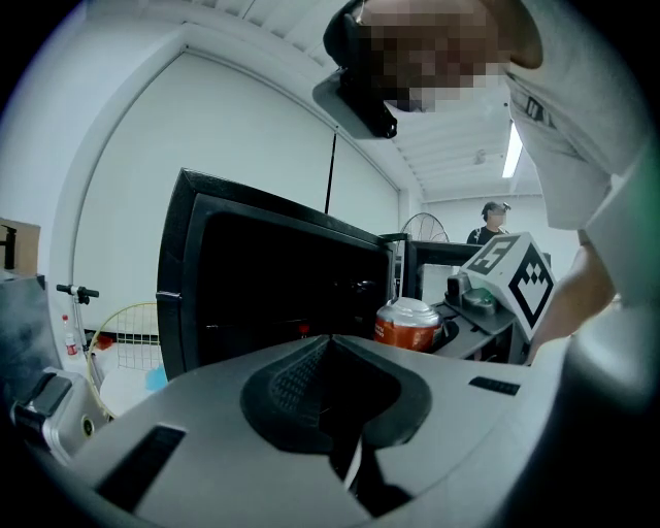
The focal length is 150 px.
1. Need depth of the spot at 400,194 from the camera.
About 101.1 in.
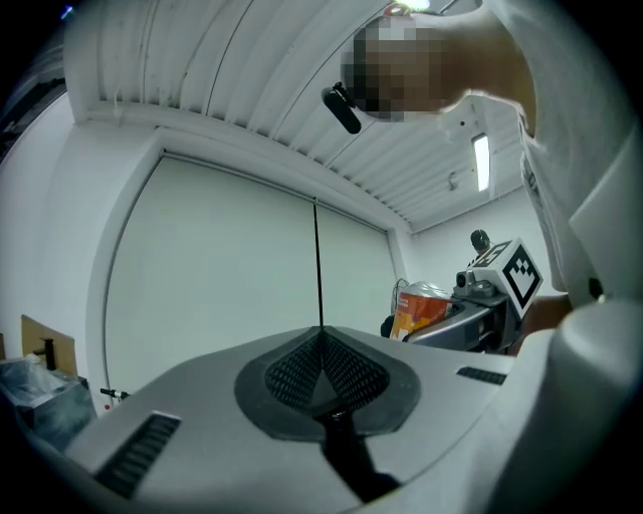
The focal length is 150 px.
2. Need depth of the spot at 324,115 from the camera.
About 45.1 in.
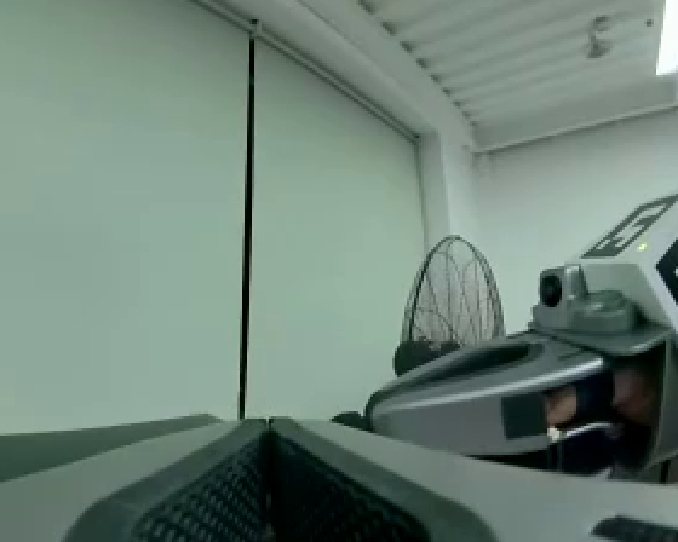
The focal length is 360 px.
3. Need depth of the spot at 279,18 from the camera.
About 59.2 in.
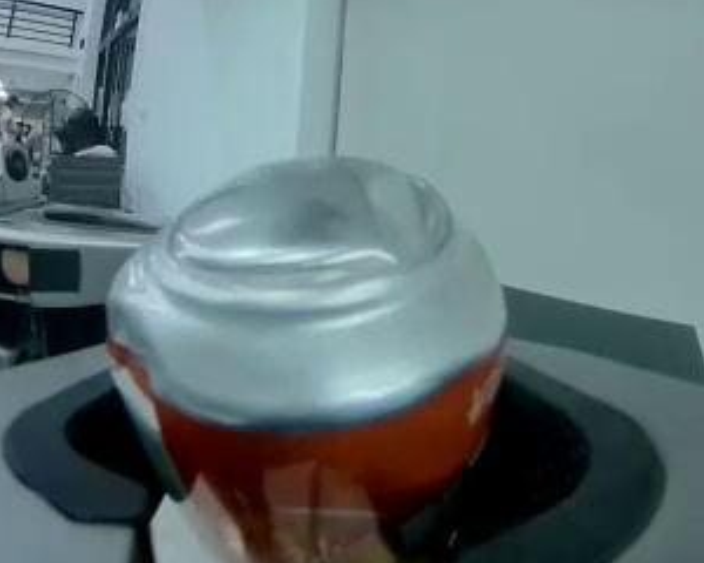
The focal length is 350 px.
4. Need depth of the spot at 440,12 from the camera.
About 39.4 in.
